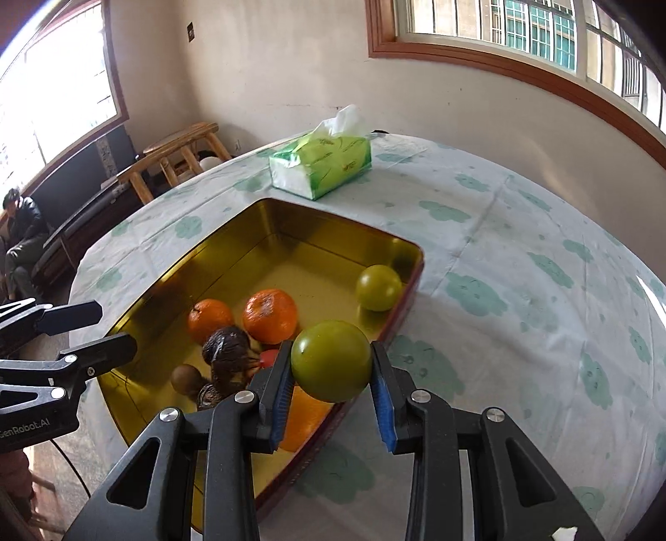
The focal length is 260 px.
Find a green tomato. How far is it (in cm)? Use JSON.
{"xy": [331, 363], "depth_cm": 9.8}
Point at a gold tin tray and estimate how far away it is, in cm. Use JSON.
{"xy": [313, 254], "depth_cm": 25.7}
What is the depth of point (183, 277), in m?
0.206
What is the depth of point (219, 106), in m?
1.565
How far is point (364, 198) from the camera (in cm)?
32.8
